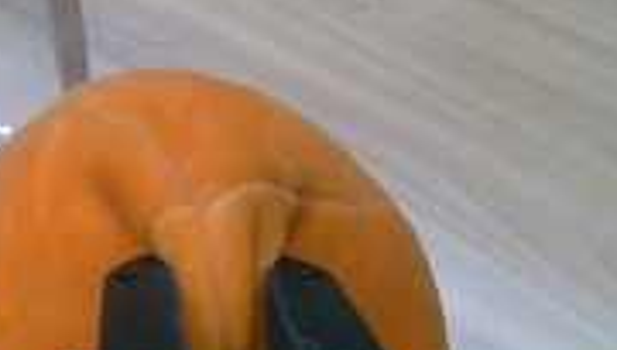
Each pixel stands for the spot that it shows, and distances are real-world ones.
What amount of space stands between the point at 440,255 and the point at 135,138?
202 mm

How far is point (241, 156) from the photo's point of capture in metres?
0.13

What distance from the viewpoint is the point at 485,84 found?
0.35 metres

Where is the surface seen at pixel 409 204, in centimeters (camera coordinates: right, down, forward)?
(3.9, 1.3, 31.6)

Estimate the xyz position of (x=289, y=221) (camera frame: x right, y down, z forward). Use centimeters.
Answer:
(-0.3, 0.8, 12.4)

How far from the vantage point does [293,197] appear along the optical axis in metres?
0.13

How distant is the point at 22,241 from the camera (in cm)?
11.4

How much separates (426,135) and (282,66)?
0.07 metres

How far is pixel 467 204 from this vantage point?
0.32m

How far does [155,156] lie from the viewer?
11.9 centimetres

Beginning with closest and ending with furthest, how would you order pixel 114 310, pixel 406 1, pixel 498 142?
pixel 114 310 < pixel 498 142 < pixel 406 1

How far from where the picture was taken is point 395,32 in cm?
36.2

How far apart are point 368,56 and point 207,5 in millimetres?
77

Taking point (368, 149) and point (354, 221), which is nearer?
point (354, 221)

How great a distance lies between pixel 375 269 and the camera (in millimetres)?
140

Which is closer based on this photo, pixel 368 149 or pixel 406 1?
pixel 368 149

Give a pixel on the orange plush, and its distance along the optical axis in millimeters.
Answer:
[224, 337], 95 millimeters
